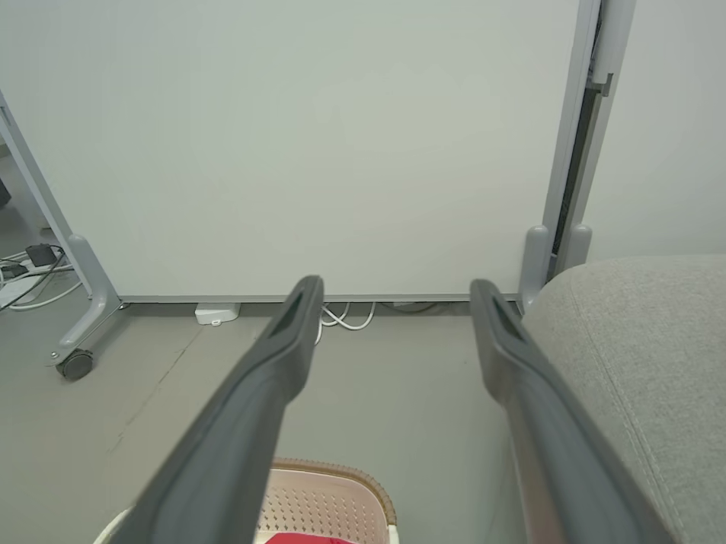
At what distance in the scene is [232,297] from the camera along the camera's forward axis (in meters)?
0.879

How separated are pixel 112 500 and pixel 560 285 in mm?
722

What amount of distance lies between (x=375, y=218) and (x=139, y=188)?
17.97 inches

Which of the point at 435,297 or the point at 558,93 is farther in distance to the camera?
the point at 435,297

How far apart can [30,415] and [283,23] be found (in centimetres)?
85.3

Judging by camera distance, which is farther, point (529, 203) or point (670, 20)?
point (529, 203)

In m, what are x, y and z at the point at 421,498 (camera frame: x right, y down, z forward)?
(0.086, 0.336, 0.541)

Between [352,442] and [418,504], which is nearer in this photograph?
[418,504]

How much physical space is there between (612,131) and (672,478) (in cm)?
55.6

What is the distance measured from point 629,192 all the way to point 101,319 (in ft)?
3.694

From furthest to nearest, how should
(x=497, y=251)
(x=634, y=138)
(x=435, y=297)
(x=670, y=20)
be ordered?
1. (x=435, y=297)
2. (x=497, y=251)
3. (x=634, y=138)
4. (x=670, y=20)

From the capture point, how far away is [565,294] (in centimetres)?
38.2

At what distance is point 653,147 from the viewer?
1.866 feet

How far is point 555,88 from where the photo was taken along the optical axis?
0.548 meters

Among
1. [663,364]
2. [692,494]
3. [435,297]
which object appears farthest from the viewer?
[435,297]

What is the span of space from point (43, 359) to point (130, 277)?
0.882ft

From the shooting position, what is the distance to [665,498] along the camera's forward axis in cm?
19.9

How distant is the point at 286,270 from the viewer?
0.816 metres

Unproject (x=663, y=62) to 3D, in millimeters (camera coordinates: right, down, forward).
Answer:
(449, -315, 499)

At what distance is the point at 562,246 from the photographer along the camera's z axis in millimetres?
703

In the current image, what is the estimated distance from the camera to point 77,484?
0.621 metres

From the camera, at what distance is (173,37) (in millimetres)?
588

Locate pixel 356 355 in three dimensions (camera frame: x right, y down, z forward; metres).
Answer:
(-0.015, 0.177, 0.793)
